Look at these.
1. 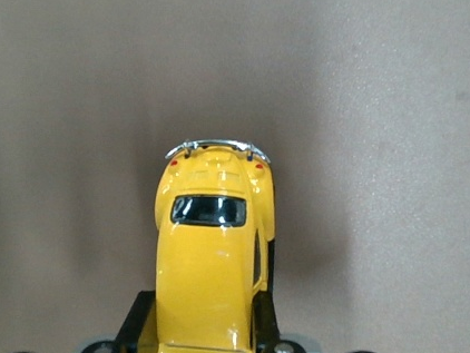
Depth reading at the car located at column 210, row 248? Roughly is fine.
6 inches
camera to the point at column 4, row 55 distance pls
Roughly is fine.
7 inches
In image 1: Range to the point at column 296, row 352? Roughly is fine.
5 inches
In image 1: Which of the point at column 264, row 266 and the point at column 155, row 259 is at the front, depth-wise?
the point at column 264, row 266
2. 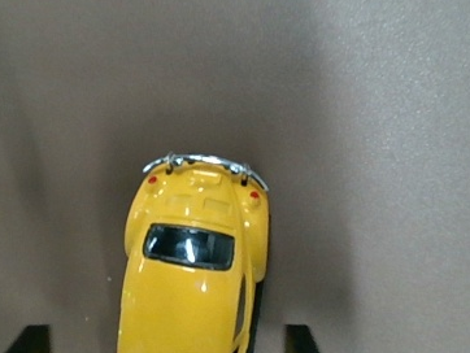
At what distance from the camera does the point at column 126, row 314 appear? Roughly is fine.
6 inches
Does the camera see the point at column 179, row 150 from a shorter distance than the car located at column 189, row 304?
no
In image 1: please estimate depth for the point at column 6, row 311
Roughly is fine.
8 inches
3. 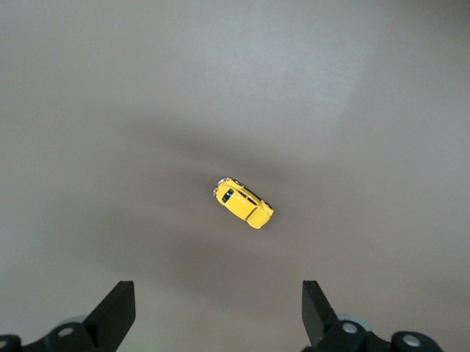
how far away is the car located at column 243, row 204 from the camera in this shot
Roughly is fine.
18 inches
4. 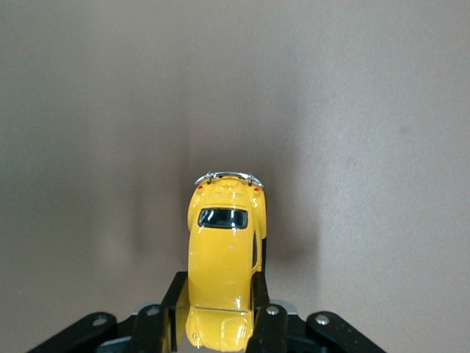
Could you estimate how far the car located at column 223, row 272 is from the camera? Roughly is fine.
6 inches
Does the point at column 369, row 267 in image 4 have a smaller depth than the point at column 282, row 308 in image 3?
yes
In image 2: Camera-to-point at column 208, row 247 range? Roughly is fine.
6 inches
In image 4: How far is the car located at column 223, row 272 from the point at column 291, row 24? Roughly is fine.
6 inches
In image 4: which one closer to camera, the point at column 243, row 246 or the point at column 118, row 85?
the point at column 243, row 246
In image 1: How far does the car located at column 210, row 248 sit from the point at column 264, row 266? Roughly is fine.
1 inch
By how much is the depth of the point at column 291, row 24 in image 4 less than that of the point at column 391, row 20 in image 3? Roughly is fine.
10 inches
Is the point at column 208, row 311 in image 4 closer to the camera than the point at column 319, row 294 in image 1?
yes
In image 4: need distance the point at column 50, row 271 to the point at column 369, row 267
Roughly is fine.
8 inches
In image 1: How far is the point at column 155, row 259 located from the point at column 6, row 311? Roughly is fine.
3 inches
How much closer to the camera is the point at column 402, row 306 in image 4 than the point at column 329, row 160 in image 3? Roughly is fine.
12 inches
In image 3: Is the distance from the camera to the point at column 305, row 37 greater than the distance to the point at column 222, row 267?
no
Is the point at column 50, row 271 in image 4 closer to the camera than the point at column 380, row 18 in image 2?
no
